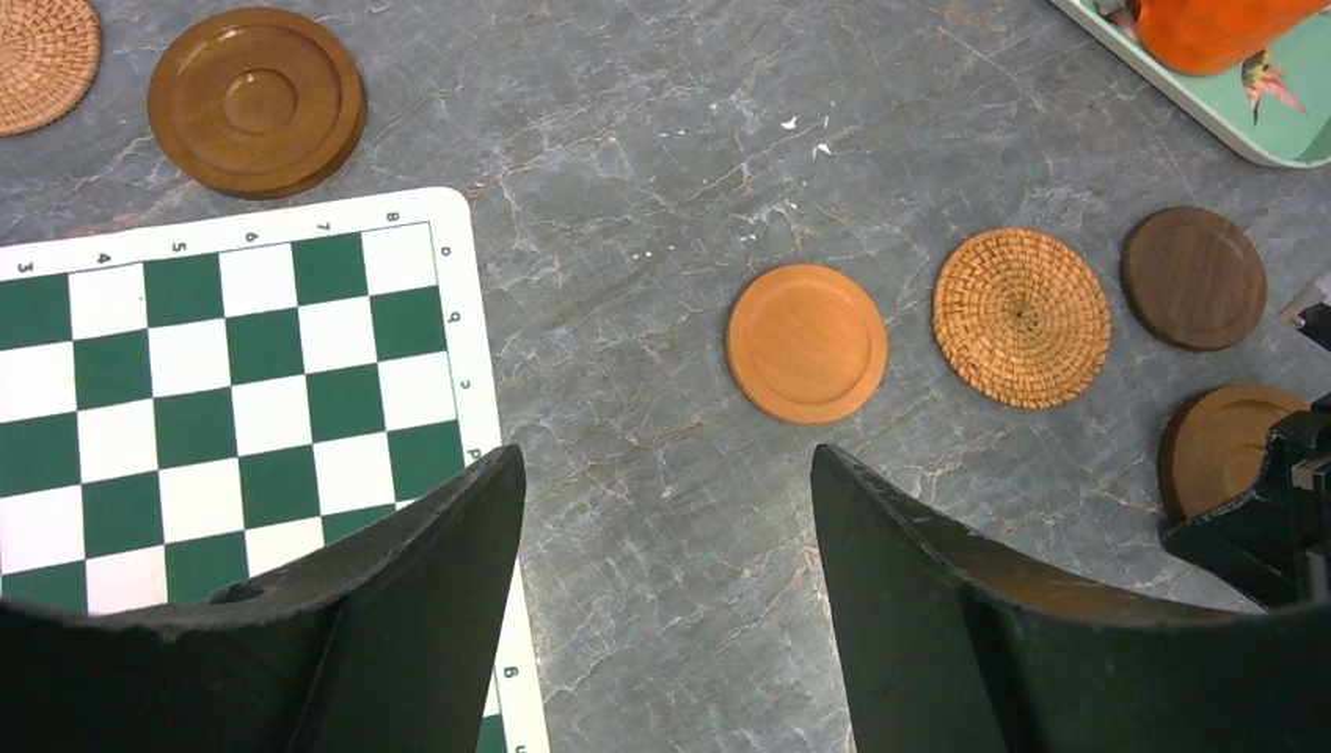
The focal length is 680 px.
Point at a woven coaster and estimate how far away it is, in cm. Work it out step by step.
Location: (1019, 297)
Opposite edges: (1021, 229), (1021, 405)
Span in pixels = 405 - 229 = 176 px
Physical span ≈ 10.5 cm
Depth = focal length × physical span / span in pixels = 680 × 10.5 / 176 = 40.6 cm
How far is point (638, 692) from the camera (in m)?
0.34
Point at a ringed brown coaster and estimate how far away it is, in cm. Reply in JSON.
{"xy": [1212, 440], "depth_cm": 38.3}
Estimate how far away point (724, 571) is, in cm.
35.5
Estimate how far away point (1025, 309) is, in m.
0.39
